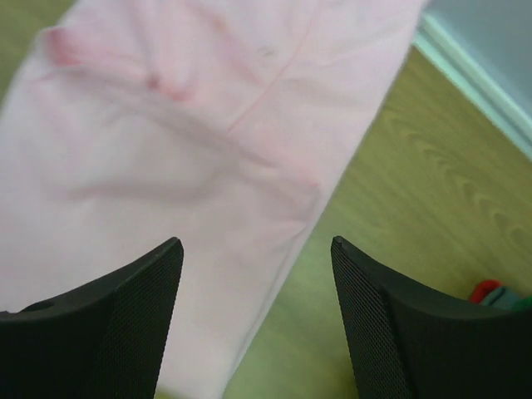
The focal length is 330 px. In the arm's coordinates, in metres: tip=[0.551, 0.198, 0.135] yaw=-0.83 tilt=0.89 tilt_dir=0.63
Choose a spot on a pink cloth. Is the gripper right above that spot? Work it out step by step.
Pink cloth: pixel (205, 122)
Going straight down, the gripper lands at: (242, 227)
Offset right in the image ≈ -0.028 m
Offset up in the image ≈ 0.084 m
Image right, in the arm's axes = (cos(yaw), sin(yaw)) = (cos(-0.83), sin(-0.83)) = (0.675, -0.738)
Image up, in the arm's axes = (-sin(yaw), cos(yaw)) = (0.738, 0.675)
Move = offset right × image right + offset up × image up = -0.028 × (0.675, -0.738) + 0.084 × (0.738, 0.675) = (0.043, 0.077) m
New position = tip + move = (0.551, 0.198) + (0.043, 0.077) = (0.594, 0.275) m
Distance to move = √(0.043² + 0.077²) = 0.088 m
Lined up (within 0.02 m)? 0.088 ≥ 0.02, so no
